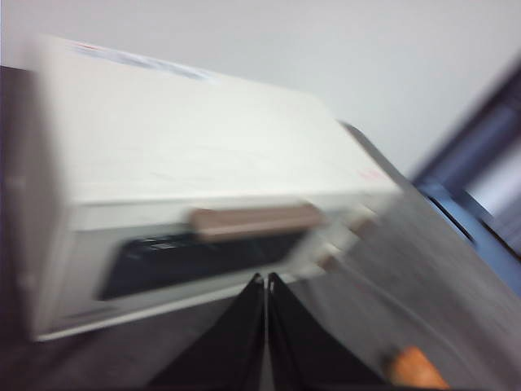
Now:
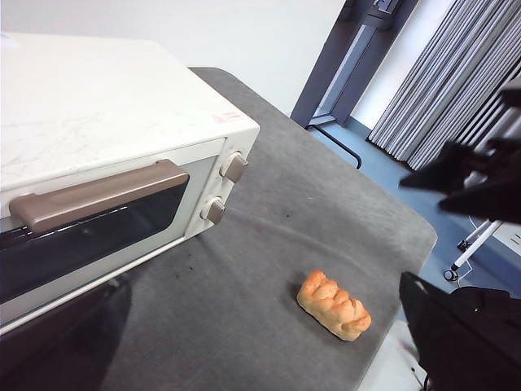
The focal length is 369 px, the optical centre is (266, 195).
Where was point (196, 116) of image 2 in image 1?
[339, 168]
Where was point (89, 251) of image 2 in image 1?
[218, 264]
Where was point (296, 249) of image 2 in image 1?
[395, 319]
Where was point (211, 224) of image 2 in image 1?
[318, 269]
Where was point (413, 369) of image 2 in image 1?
out of view
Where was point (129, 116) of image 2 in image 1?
[285, 157]
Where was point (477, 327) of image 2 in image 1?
on the gripper
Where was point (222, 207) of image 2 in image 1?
[336, 256]
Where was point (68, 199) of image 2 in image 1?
[230, 219]
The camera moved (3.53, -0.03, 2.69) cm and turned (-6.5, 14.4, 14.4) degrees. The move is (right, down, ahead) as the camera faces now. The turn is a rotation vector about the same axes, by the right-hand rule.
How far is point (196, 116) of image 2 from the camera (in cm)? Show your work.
In image 1: (339, 168)
Lens distortion: small
With the camera's turn undone = (339, 168) rotated by (6.5, -14.4, -14.4) degrees = (232, 121)
Disparity in x = 232 - 196 = 36 px
Pixels from centre = 232 - 266 = -34 px
Depth = (focal length · move right - pixels from centre · move ahead) / disparity = (369 · 3.53 - (-34) · 2.69) / 36 = (1302.57 - (-91.46)) / 36 = 1394.03 / 36 = 38.7 cm
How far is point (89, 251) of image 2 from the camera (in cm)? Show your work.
In image 1: (218, 264)
Lens distortion: small
With the camera's turn undone = (218, 264) rotated by (6.5, -14.4, -14.4) degrees = (136, 247)
Disparity in x = 136 - 89 = 47 px
Pixels from centre = 136 - 266 = -130 px
Depth = (focal length · move right - pixels from centre · move ahead) / disparity = (369 · 3.53 - (-130) · 2.69) / 47 = (1302.57 - (-349.7)) / 47 = 1652.27 / 47 = 35.2 cm
